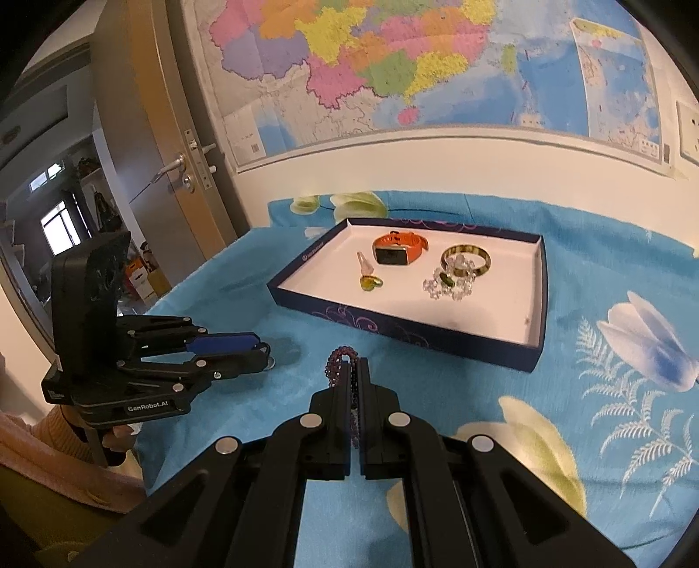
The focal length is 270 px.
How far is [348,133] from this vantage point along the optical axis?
1.336ft

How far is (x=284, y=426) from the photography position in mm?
73

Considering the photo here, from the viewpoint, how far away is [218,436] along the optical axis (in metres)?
0.20

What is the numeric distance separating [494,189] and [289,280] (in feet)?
1.08

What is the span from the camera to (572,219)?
271mm

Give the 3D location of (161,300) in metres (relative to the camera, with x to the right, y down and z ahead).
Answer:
(-0.372, -0.004, 0.431)

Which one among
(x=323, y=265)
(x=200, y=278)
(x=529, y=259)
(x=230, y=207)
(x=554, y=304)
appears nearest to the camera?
(x=554, y=304)

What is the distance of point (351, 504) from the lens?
13.9 centimetres

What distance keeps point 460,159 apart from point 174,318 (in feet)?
1.38

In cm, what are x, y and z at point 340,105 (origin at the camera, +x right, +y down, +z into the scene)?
(-2.0, -34.4, 37.6)

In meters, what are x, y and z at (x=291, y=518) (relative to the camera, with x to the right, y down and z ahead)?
(-0.013, 0.046, 0.042)

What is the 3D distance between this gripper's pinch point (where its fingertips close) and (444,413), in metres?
0.09

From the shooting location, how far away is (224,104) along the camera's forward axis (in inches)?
19.23

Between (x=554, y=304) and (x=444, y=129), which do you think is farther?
(x=444, y=129)

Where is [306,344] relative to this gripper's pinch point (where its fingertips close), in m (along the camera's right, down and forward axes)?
(-0.047, 0.007, 0.138)

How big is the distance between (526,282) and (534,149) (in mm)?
201

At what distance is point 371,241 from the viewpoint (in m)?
0.40

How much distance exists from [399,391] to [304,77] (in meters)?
0.53

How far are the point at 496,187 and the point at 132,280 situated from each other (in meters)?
3.33

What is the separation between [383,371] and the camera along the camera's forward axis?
0.721 feet

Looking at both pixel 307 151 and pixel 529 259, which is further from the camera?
pixel 307 151

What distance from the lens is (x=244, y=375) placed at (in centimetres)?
24.9

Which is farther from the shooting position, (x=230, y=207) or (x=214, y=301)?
(x=230, y=207)

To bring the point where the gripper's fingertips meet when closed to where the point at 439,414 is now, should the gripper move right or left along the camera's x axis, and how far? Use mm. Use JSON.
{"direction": "right", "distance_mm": 63}

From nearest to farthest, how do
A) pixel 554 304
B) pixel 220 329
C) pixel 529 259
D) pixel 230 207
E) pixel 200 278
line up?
pixel 554 304
pixel 529 259
pixel 220 329
pixel 200 278
pixel 230 207

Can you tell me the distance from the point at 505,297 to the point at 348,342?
16.8 cm

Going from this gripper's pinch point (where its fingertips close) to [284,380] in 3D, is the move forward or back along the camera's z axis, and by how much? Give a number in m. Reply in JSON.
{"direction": "forward", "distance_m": 0.108}
